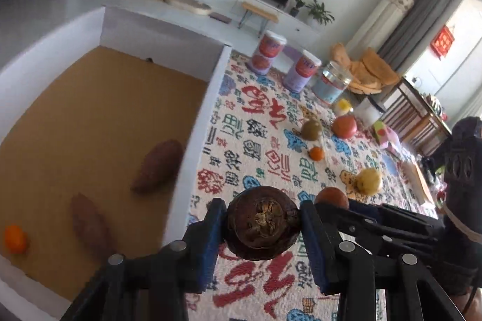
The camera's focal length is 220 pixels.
[INFO] the dark brown fruit at (x=262, y=225) width: 4 cm
[INFO] the box at (x=88, y=134) ↔ the dark brown fruit at (x=262, y=225) distance: 28 cm
